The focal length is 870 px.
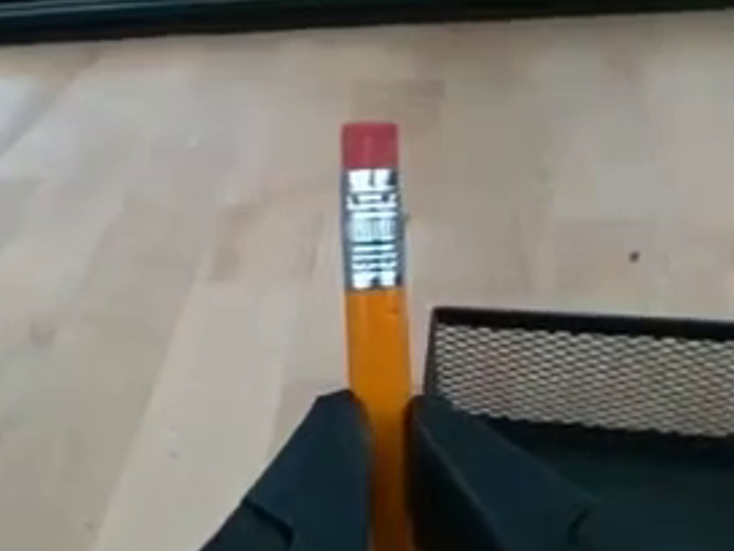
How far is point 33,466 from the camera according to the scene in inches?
10.94

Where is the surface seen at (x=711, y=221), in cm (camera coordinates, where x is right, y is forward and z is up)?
(13.3, 34.9, 2.1)

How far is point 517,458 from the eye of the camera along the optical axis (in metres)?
0.086

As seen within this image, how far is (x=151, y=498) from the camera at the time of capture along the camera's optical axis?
0.871 feet

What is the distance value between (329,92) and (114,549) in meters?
0.275

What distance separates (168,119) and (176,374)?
0.616 ft

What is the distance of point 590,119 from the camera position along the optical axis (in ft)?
1.355

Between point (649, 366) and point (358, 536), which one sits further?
point (649, 366)

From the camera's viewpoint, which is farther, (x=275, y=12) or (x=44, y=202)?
(x=275, y=12)

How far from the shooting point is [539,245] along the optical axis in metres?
0.346

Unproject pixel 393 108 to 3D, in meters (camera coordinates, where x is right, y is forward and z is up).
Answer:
(0.012, 0.437, 0.083)

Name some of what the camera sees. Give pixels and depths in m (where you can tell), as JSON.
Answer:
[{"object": "pencil", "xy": [375, 329], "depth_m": 0.104}, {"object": "mesh cup", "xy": [638, 377]}]

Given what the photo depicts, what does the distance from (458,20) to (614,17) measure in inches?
3.38

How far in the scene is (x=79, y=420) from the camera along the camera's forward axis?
292 millimetres

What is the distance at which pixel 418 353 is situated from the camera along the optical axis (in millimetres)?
305

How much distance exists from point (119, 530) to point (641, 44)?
363mm

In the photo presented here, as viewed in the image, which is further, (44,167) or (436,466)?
(44,167)

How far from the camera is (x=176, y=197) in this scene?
0.391 meters
